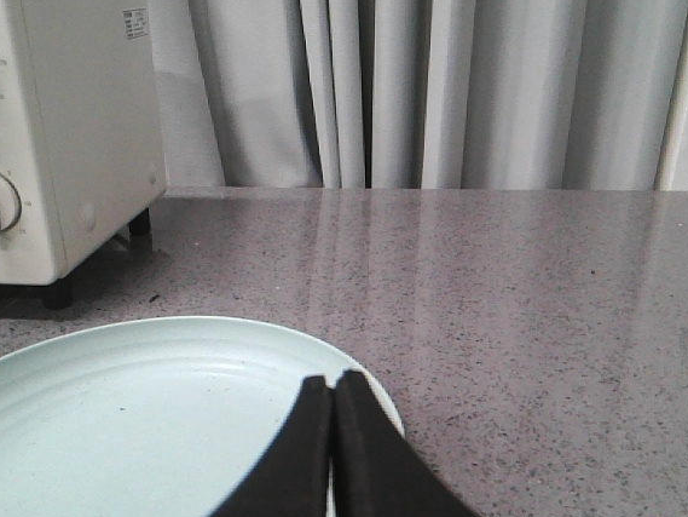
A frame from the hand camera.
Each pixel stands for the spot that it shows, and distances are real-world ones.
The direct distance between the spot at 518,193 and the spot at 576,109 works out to 0.120m.
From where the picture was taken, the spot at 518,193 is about 0.654m away.
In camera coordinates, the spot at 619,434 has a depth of 0.271m.
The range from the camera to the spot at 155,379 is 0.300m.
